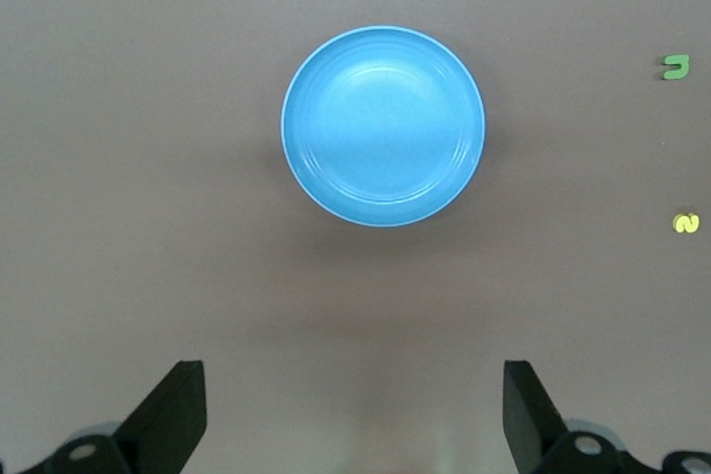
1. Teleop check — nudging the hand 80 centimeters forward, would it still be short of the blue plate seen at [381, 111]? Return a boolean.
false
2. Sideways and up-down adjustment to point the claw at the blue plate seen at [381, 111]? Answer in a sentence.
You point straight at the blue plate seen at [381, 111] after moving 0.4 centimeters right and 9.9 centimeters up.
